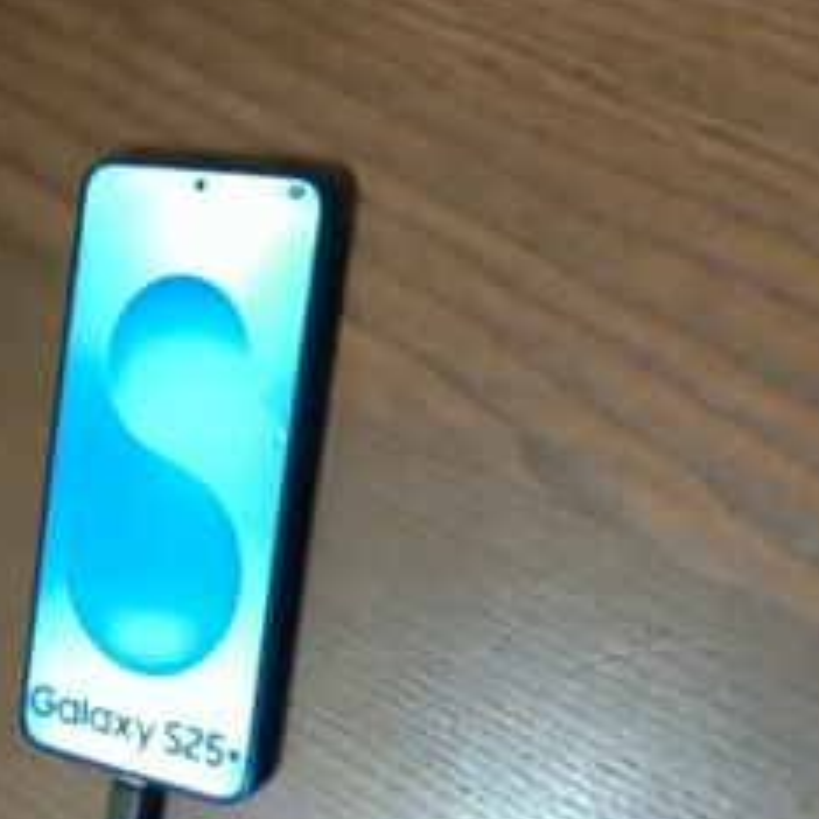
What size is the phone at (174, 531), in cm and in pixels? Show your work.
True span ~ 15.8 cm
Edges: (143, 779), (223, 158)
Apparent span = sqrt((223 - 143)**2 + (779 - 158)**2) = 626 px
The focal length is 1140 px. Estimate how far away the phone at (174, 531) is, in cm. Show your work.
Distance = focal length * true span / apparent span = 1140 * 15.8 / 626 = 28.8 cm
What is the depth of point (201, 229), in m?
0.282
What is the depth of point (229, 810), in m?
0.296
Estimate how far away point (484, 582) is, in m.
0.272
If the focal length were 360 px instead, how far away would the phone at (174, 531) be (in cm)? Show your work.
Distance = focal length * true span / apparent span = 360 * 15.8 / 626 = 9.1 cm
